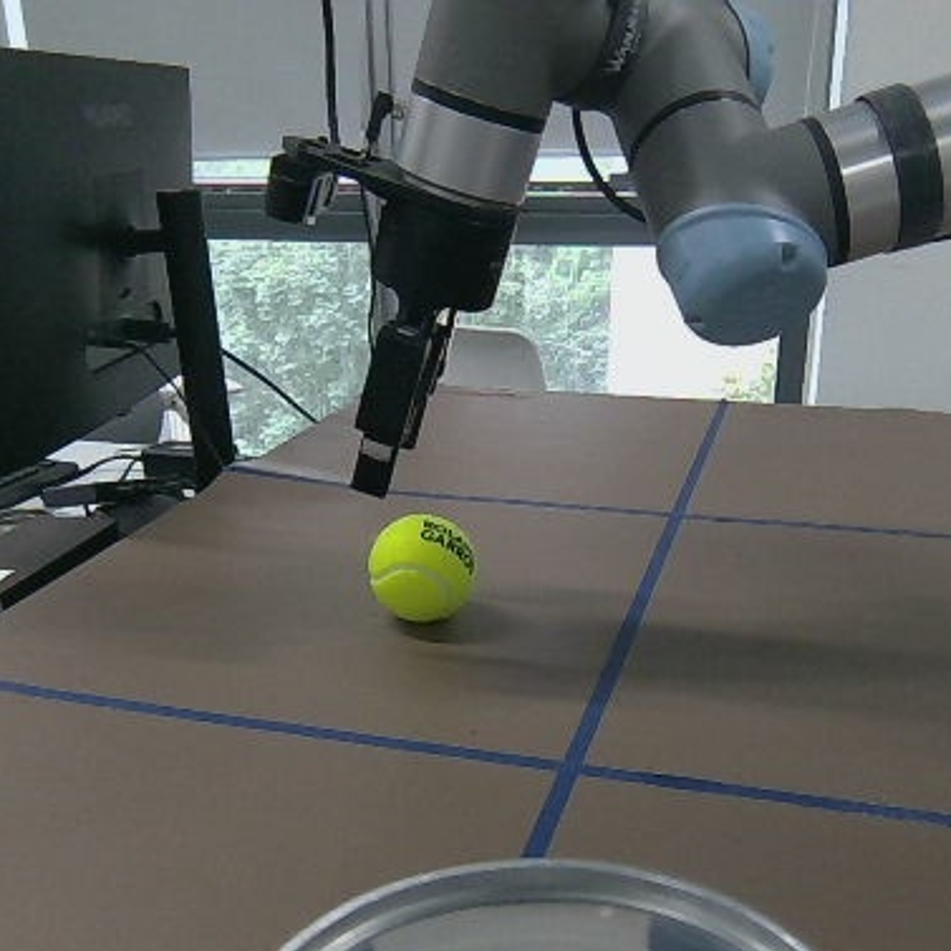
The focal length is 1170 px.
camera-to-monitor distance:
1018mm.
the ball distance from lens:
718mm.
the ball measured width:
64mm.
